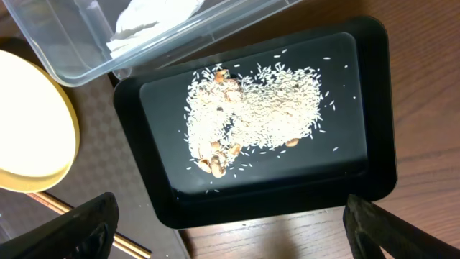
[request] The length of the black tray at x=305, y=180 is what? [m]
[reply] 0.274
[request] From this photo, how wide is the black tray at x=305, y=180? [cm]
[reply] 19.1
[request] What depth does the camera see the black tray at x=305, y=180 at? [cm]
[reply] 29.1
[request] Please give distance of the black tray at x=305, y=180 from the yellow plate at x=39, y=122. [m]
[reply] 0.355
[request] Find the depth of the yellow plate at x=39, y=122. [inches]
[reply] 12.0
